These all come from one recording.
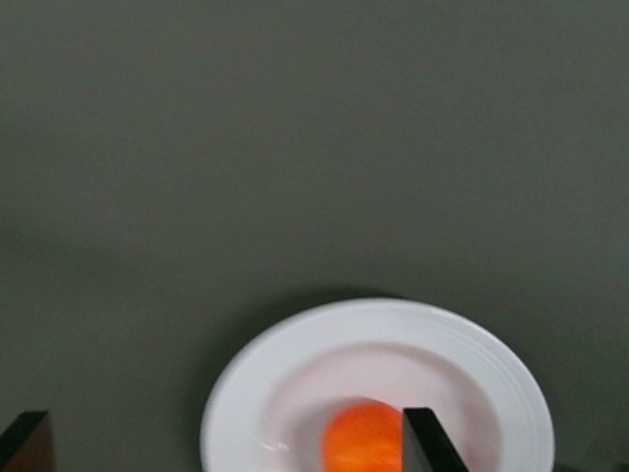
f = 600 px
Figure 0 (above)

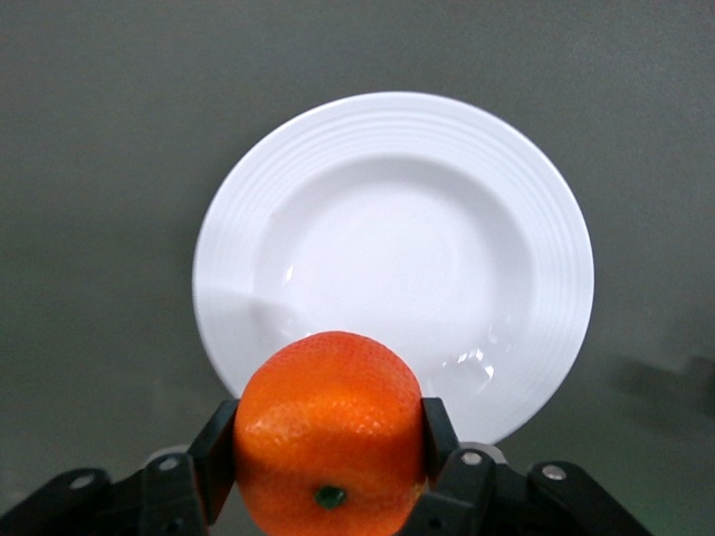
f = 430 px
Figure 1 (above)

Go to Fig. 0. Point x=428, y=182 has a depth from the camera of 364 millimeters.
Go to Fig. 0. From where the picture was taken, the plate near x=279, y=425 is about 397 millimeters away.
